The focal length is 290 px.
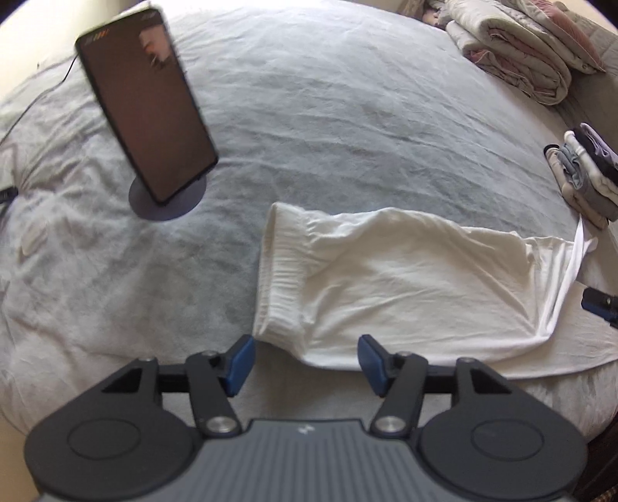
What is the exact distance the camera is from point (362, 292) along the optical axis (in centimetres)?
23.8

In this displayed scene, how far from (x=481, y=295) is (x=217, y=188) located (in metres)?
0.295

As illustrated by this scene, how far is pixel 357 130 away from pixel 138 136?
280 mm

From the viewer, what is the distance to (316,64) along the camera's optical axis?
444mm

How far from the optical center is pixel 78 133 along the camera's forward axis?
0.287m

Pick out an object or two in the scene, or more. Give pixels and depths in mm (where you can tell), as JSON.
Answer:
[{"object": "ribbed waistband", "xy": [278, 270], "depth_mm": 216}, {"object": "round stand", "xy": [167, 210]}]

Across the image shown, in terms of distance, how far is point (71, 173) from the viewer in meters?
0.256

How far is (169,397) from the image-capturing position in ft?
0.597

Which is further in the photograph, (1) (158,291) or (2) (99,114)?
(2) (99,114)

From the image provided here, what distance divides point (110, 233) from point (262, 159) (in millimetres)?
180

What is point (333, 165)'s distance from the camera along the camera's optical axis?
310mm

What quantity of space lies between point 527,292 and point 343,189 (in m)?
0.258

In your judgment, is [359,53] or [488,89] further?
[488,89]

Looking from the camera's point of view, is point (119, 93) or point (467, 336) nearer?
point (119, 93)

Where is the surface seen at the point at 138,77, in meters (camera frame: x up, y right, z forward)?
(0.145, -0.125, 0.151)

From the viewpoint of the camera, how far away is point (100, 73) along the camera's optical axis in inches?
4.92

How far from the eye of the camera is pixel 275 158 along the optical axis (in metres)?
0.303

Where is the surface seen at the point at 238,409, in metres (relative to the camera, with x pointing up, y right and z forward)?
(-0.099, -0.048, 0.188)
